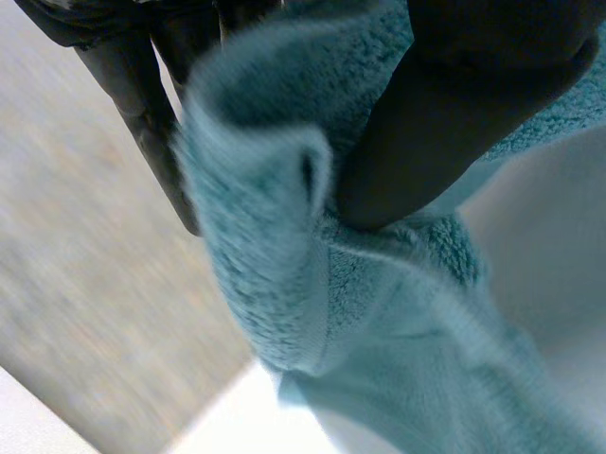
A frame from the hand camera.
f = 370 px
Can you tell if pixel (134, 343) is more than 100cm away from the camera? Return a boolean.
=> False
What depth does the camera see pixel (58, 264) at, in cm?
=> The depth is 55.7cm.
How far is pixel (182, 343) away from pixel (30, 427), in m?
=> Around 0.212m, point to point.
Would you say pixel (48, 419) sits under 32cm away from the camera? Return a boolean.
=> False
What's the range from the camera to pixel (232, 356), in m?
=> I'd say 0.607m.
